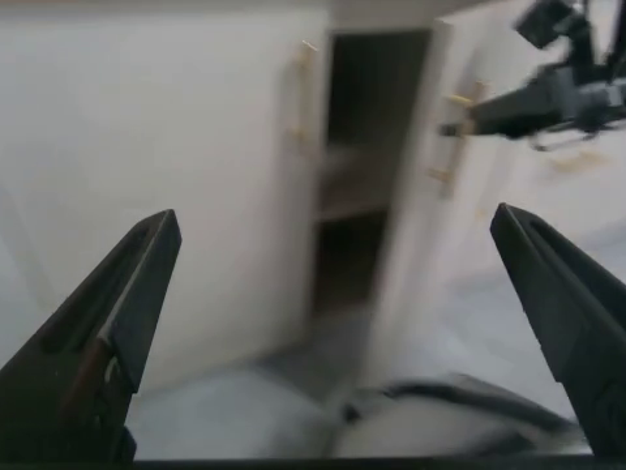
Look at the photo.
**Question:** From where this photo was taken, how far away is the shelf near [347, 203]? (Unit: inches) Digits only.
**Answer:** 28.0

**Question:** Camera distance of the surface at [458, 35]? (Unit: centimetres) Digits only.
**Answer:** 39.7

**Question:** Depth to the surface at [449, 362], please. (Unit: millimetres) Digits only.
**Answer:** 1002

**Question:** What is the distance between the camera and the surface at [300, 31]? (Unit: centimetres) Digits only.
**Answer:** 48.4

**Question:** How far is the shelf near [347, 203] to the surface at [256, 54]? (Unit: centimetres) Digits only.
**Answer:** 30.2

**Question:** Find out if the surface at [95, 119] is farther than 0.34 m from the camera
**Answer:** yes

